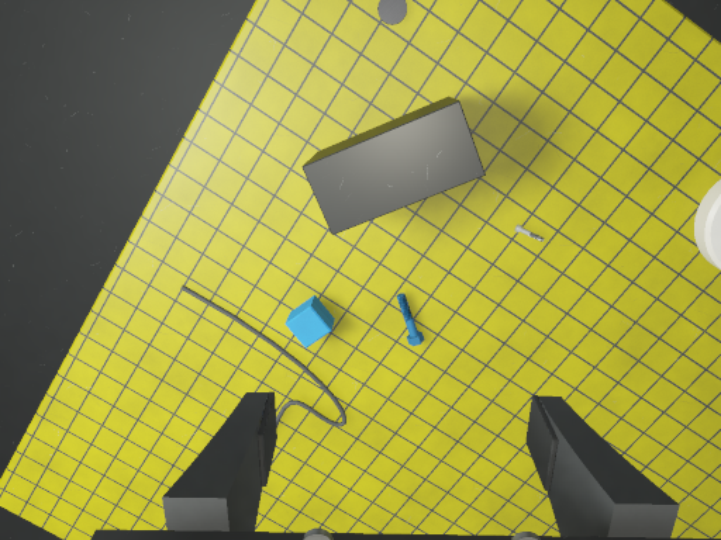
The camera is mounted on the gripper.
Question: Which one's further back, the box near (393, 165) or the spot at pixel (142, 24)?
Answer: The spot at pixel (142, 24), I'd say.

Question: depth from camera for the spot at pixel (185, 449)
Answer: I'd say 56.5 centimetres.

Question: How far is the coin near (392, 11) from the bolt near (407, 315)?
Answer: Best guess: 24.0 centimetres.

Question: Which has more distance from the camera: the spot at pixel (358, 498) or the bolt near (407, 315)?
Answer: The spot at pixel (358, 498), I'd say.

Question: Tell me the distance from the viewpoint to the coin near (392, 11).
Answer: I'd estimate 42.9 centimetres.

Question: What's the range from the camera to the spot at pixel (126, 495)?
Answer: I'd say 58.7 centimetres.

